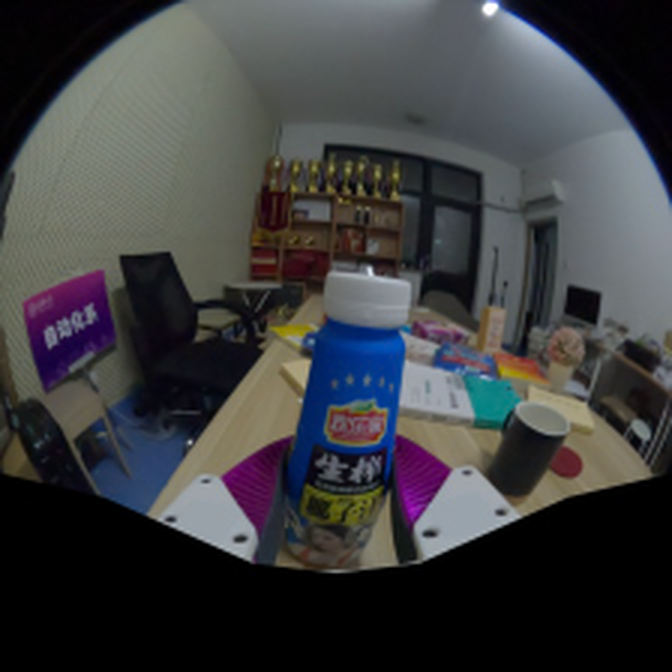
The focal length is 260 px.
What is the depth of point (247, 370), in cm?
114.9
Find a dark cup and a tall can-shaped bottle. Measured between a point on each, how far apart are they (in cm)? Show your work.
Dark cup: at (532, 436), depth ~ 18.7 cm
Tall can-shaped bottle: at (340, 466), depth ~ 9.7 cm
Difference across the image ~ 19.6 cm
Depth difference = 18.7 - 9.7 = 9.0 cm
Distance = sqrt(difference across the image**2 + depth difference**2) = sqrt(19.6**2 + 9.0**2) = 21.6 cm
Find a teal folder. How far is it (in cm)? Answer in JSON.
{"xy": [493, 403], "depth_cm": 41.3}
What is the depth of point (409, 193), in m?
3.125
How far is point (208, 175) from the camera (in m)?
1.679
